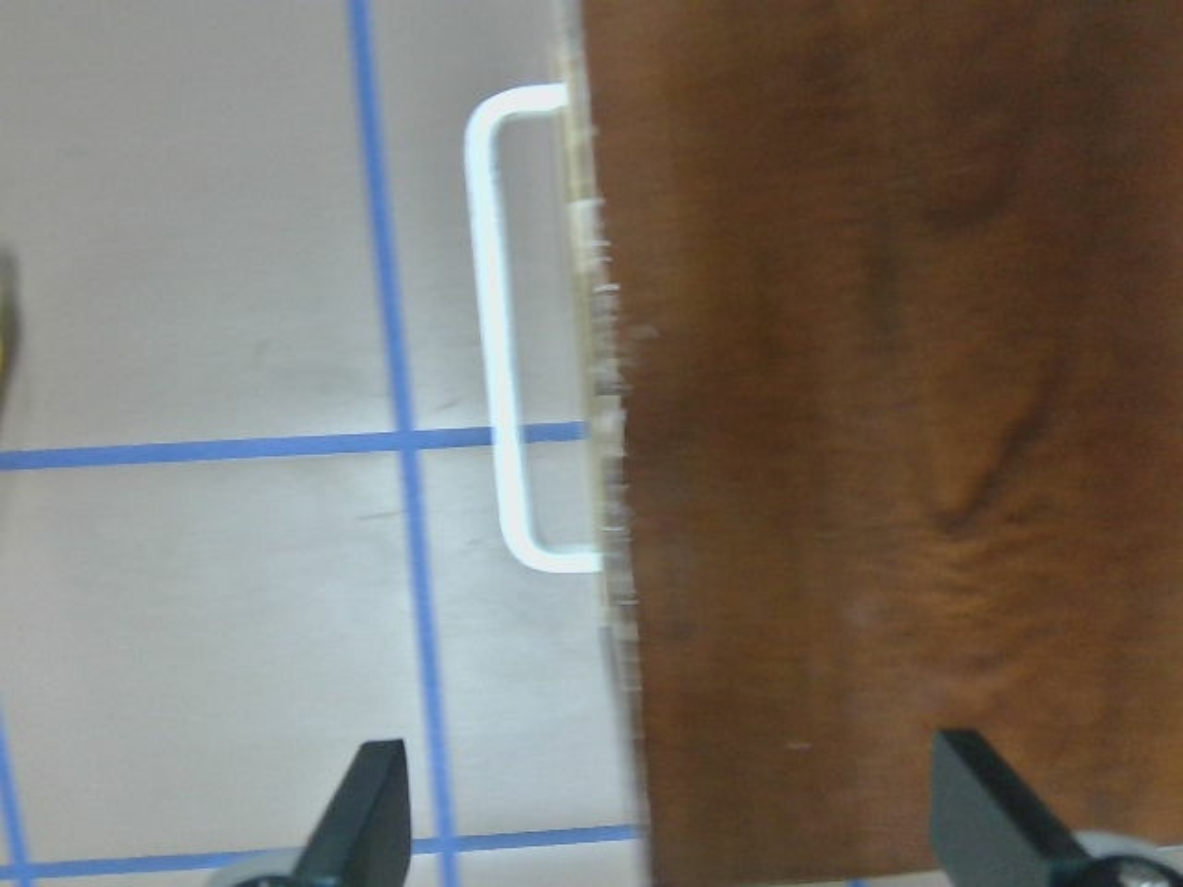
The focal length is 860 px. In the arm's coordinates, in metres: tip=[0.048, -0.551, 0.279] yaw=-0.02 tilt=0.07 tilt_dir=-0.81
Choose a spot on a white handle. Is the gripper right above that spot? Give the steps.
White handle: at (540, 100)
Going straight down, the gripper lands at: (596, 468)
Error right in the image ≈ -0.022 m
Error up in the image ≈ 0.181 m
Image right, in the arm's axes = (cos(yaw), sin(yaw)) = (cos(-0.02), sin(-0.02)) = (1.000, -0.020)
Image up, in the arm's axes = (-sin(yaw), cos(yaw)) = (0.020, 1.000)
Move = error right × image right + error up × image up = -0.022 × (1.000, -0.020) + 0.181 × (0.020, 1.000) = (-0.018, 0.181) m
Goal = tip + move = (0.048, -0.551) + (-0.018, 0.181) = (0.030, -0.370) m
Distance to move = √((-0.018)² + 0.181²) = 0.182 m
Lined up (within 0.02 m)? 0.182 ≥ 0.02, so no
